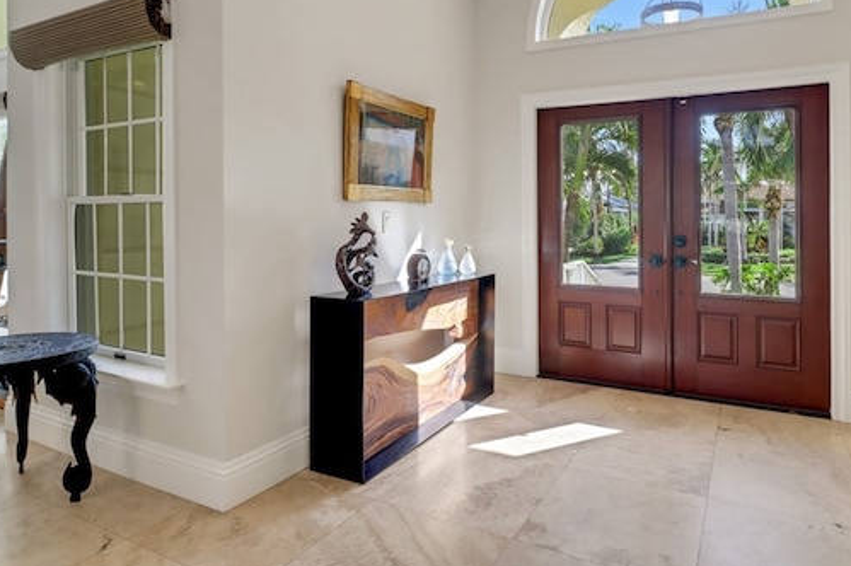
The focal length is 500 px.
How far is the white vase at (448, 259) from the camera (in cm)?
363.5
